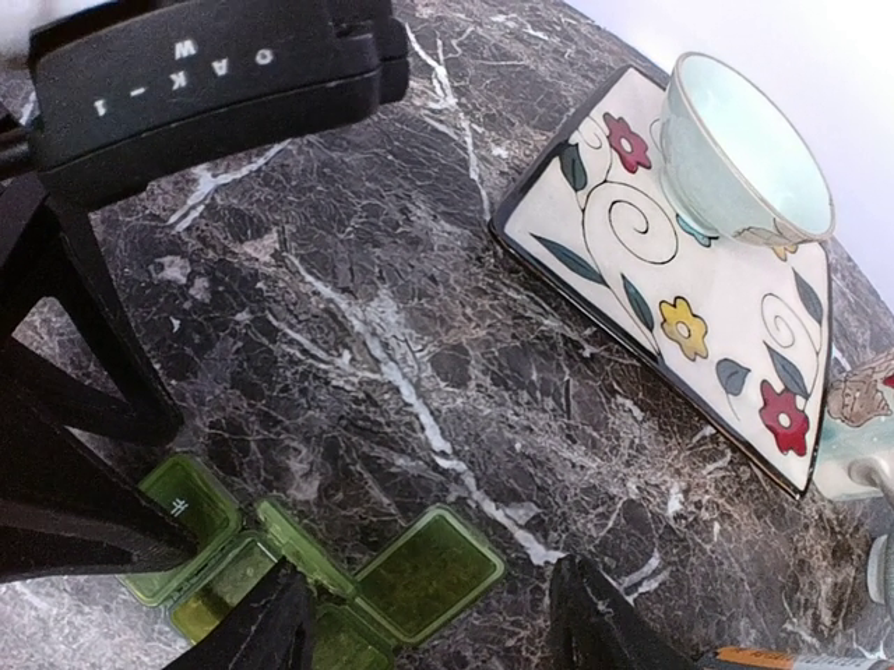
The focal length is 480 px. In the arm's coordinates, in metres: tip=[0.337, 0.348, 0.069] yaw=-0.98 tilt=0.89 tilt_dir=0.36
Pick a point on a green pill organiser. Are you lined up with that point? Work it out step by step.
Green pill organiser: pixel (433, 572)
Spot straight below the gripper: (404, 568)
Gap right in the picture ≈ 0.008 m
Gap up in the picture ≈ -0.002 m
Picture right, in the arm's axes = (cos(yaw), sin(yaw)) = (cos(-0.98), sin(-0.98)) = (0.557, -0.830)
Picture up, in the arm's axes = (-sin(yaw), cos(yaw)) = (0.830, 0.557)
Move = gap right * picture right + gap up * picture up = 0.008 * (0.557, -0.830) + (-0.002) * (0.830, 0.557) = (0.003, -0.008) m
Goal = tip + move = (0.337, 0.348) + (0.003, -0.008) = (0.340, 0.340) m
Length of the move = sqrt(0.003^2 + (-0.008)^2) = 0.009 m
Lined up (within 0.02 m)? 0.009 < 0.02, so yes
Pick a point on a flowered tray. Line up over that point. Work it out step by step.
Flowered tray: pixel (728, 317)
Spot straight below the gripper: (404, 568)
Gap right in the picture ≈ 0.172 m
Gap up in the picture ≈ 0.106 m
Picture right, in the arm's axes = (cos(yaw), sin(yaw)) = (cos(-0.98), sin(-0.98)) = (0.557, -0.830)
Picture up, in the arm's axes = (-sin(yaw), cos(yaw)) = (0.830, 0.557)
Move = gap right * picture right + gap up * picture up = 0.172 * (0.557, -0.830) + 0.106 * (0.830, 0.557) = (0.184, -0.084) m
Goal = tip + move = (0.337, 0.348) + (0.184, -0.084) = (0.521, 0.264) m
Length of the move = sqrt(0.184^2 + (-0.084)^2) = 0.202 m
Lined up to begin with (within 0.02 m)? 0.202 >= 0.02, so no
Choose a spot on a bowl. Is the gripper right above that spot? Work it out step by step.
Bowl: pixel (743, 177)
Spot straight below the gripper: (404, 568)
Gap right in the picture ≈ 0.130 m
Gap up in the picture ≈ 0.136 m
Picture right, in the arm's axes = (cos(yaw), sin(yaw)) = (cos(-0.98), sin(-0.98)) = (0.557, -0.830)
Picture up, in the arm's axes = (-sin(yaw), cos(yaw)) = (0.830, 0.557)
Move = gap right * picture right + gap up * picture up = 0.130 * (0.557, -0.830) + 0.136 * (0.830, 0.557) = (0.185, -0.032) m
Goal = tip + move = (0.337, 0.348) + (0.185, -0.032) = (0.522, 0.316) m
Length of the move = sqrt(0.185^2 + (-0.032)^2) = 0.188 m
Lined up (within 0.02 m)? 0.188 >= 0.02, so no
